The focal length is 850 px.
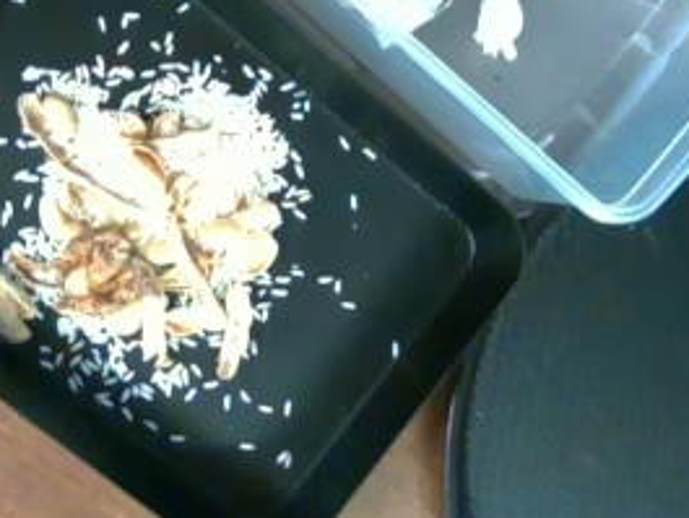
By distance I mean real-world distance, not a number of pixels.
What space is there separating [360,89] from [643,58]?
0.144m

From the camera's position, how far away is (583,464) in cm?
40.7

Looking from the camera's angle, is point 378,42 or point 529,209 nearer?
point 378,42

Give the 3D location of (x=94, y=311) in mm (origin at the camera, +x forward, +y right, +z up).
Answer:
(365, -107, -22)

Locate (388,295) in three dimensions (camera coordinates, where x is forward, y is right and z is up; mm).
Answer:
(390, 20, -16)

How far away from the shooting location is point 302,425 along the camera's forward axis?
15.19 inches

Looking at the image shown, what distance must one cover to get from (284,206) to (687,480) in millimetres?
237

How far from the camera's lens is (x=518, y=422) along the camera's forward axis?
1.316 feet

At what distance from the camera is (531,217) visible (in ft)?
1.297

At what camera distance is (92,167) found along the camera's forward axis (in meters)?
0.360

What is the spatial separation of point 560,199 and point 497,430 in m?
0.140

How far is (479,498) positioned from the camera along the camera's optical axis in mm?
399

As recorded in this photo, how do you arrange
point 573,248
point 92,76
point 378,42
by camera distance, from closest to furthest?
point 378,42 < point 92,76 < point 573,248

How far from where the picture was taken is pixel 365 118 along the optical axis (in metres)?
0.377

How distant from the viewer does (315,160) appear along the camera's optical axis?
382 mm

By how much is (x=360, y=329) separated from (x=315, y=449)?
5.7 cm

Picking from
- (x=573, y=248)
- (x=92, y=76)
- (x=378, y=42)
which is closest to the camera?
(x=378, y=42)

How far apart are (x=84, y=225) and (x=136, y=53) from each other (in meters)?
0.078

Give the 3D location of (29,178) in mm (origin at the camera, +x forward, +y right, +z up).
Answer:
(360, -134, 35)

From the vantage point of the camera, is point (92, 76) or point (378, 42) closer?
point (378, 42)

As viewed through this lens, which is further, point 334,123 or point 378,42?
point 334,123

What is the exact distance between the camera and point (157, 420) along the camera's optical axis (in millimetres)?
375
